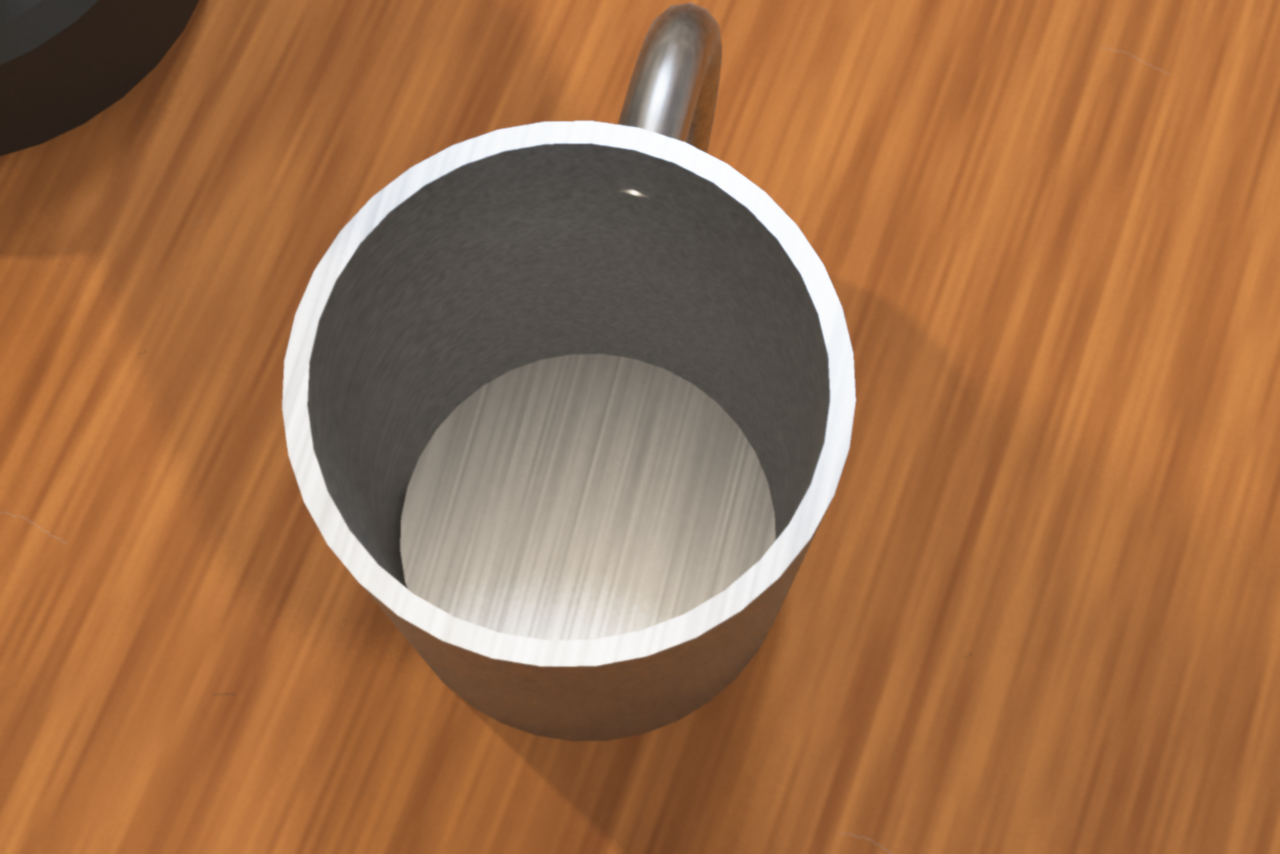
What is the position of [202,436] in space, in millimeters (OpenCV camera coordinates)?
(-77, 2, 291)

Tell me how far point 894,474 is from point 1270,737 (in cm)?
7.6

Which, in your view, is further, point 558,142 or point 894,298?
point 894,298

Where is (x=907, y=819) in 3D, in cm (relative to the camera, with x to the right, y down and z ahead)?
(4.4, 6.5, 27.2)

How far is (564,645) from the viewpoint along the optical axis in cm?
19.3

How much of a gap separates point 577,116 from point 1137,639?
137 mm

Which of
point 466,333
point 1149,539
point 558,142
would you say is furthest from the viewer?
point 1149,539

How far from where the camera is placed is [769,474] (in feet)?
0.92

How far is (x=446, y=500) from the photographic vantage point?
28.3cm

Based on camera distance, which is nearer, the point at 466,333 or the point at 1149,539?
the point at 466,333

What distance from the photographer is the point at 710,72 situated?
252 millimetres

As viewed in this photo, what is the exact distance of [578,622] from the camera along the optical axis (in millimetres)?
277

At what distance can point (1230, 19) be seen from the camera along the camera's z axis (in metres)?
0.31

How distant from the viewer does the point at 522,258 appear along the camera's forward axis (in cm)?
24.5

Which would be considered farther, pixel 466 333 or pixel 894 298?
pixel 894 298

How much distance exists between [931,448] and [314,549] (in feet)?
0.36

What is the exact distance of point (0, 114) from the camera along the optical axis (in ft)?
0.95

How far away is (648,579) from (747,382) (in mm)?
40

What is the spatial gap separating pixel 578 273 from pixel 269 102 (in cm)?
8.9

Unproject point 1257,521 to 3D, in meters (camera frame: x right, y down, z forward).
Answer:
(0.107, 0.016, 0.287)

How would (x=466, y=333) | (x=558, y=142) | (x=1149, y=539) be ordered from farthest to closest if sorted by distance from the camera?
(x=1149, y=539), (x=466, y=333), (x=558, y=142)

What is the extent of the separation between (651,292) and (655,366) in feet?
0.11

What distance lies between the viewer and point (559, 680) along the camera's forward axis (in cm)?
20.4
